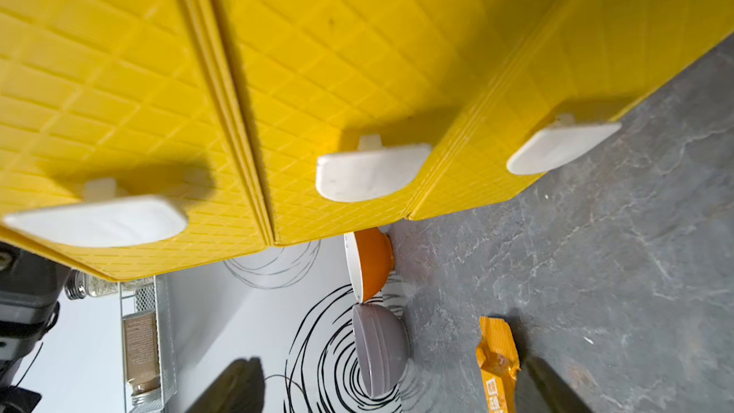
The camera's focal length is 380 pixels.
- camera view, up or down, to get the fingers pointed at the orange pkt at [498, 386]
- down
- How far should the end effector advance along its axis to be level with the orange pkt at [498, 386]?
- 105 millimetres
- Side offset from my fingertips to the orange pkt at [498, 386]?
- right 75 millimetres
